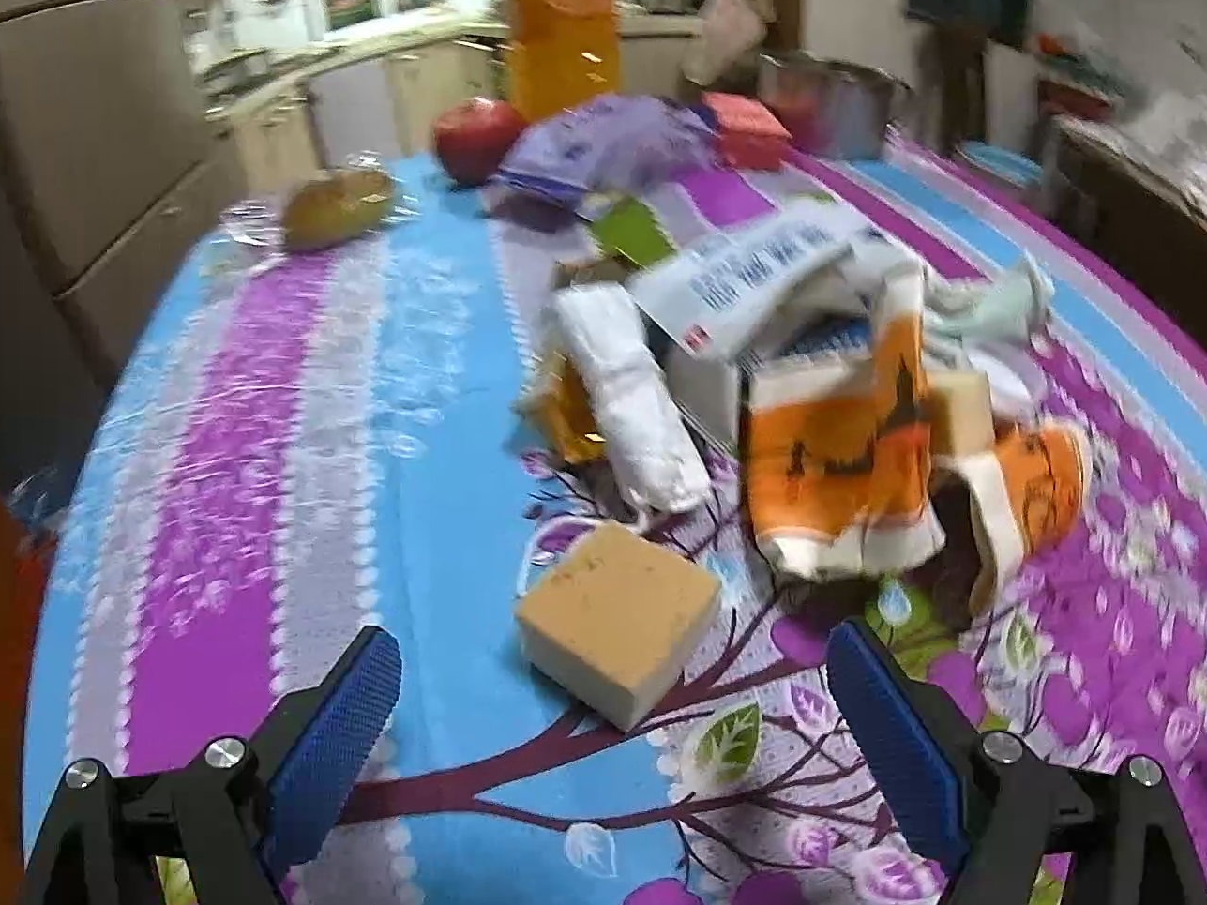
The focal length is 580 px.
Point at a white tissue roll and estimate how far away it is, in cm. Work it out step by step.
Location: (629, 396)
Edges: (593, 414), (666, 383)
Size in the image = √((666 - 593)² + (414 - 383)²) = 79 px
Physical size ≈ 2.7 cm
Depth = focal length × physical size / size in the image = 580 × 2.7 / 79 = 19.8 cm
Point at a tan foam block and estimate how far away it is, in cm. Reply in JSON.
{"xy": [615, 630], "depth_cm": 13.5}
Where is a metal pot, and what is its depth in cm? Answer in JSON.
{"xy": [836, 100], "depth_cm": 40.9}
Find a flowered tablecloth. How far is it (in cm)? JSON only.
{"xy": [282, 443], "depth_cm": 22.9}
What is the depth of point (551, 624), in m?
0.137
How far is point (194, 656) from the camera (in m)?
0.161
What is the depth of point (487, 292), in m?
0.297
